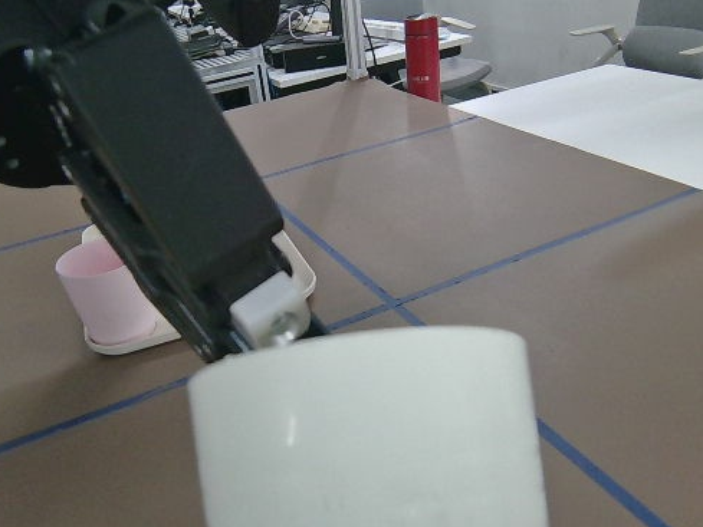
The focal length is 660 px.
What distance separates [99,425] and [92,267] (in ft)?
0.52

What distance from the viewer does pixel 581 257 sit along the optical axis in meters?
0.65

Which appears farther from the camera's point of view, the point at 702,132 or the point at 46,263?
the point at 702,132

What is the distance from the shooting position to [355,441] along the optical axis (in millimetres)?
110

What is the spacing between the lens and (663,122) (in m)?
1.28

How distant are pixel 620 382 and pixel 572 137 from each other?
862mm

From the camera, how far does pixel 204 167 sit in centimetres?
18.3

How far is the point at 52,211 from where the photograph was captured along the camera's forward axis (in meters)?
0.92

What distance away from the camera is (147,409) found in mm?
517

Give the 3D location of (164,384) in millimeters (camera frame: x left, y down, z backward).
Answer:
(154, 99, -543)

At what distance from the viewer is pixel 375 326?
0.58 meters

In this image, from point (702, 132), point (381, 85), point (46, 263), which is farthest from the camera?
point (381, 85)

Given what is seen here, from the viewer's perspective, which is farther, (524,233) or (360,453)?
(524,233)

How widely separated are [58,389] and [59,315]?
131mm

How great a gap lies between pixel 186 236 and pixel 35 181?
8.6 cm

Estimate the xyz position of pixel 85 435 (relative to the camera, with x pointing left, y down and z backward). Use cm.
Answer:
(20.1, 13.1, -49.7)

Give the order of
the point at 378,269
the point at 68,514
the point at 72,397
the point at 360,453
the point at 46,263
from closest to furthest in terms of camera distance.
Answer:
the point at 360,453 < the point at 68,514 < the point at 72,397 < the point at 378,269 < the point at 46,263

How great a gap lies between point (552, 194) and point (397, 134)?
0.33 metres

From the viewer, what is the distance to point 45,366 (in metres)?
0.58

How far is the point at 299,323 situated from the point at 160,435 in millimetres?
336

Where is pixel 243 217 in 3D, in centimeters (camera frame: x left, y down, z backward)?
(3.0, -1.3, -18.6)

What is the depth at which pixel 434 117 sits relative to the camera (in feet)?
3.64
